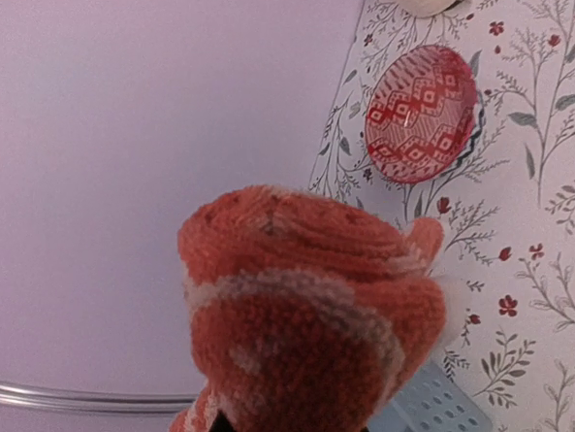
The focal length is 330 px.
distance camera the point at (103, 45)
30.0 cm
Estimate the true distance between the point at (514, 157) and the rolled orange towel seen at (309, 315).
23.6 cm
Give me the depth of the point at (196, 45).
34.4 cm
